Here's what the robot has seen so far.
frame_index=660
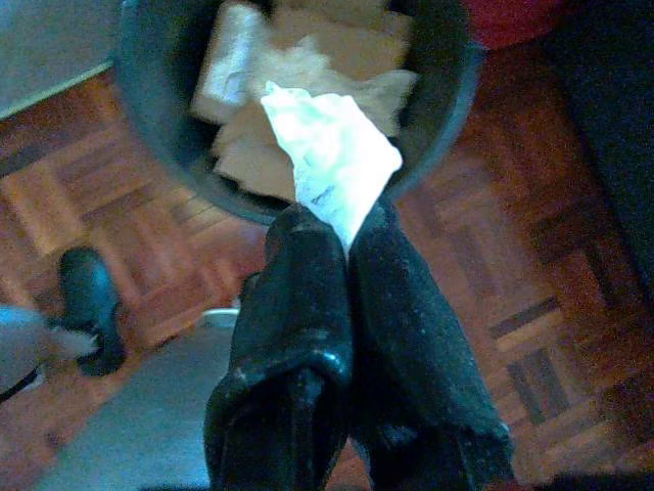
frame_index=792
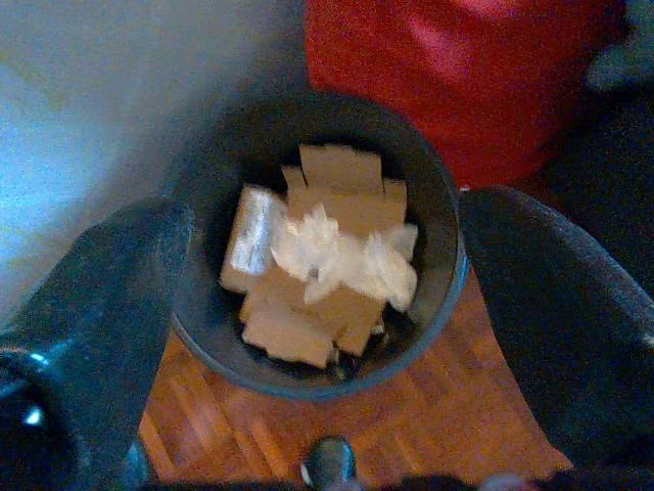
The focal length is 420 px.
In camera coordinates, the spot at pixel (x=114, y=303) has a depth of 6.4 centimeters.
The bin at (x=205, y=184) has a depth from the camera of 44.6 centimeters.
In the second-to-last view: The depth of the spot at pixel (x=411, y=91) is 41.9 centimeters.
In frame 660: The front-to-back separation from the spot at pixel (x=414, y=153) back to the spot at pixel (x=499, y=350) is 28.4 centimeters.
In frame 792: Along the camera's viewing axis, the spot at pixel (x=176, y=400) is 63.9 centimeters out.
